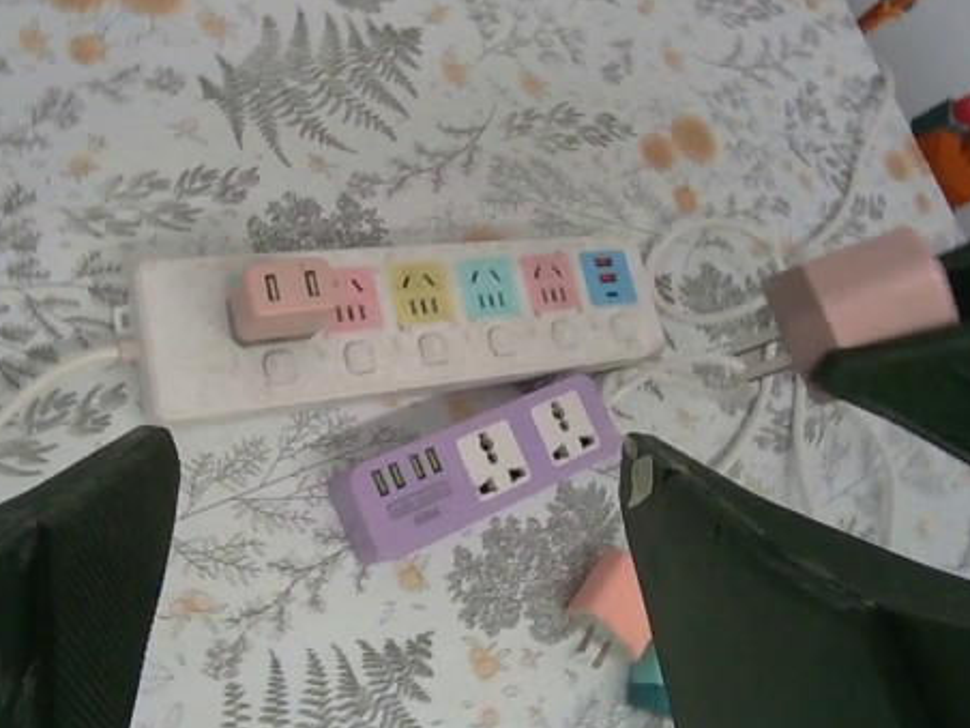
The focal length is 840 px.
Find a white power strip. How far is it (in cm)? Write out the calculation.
Pixel: (447, 316)
Edges: (388, 247), (396, 390)
Apparent span = √((396 - 388)² + (390 - 247)²) = 143 px
Actual span ≈ 7.7 cm
Depth = focal length · actual span / apparent span = 840 · 7.7 / 143 = 45.2 cm
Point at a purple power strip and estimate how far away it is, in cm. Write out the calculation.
Pixel: (423, 490)
Edges: (454, 425), (496, 512)
Apparent span = √((496 - 454)² + (512 - 425)²) = 97 px
Actual span ≈ 4.9 cm
Depth = focal length · actual span / apparent span = 840 · 4.9 / 97 = 42.4 cm
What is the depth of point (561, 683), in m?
0.44
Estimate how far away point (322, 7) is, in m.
0.52
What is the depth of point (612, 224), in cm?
55.6
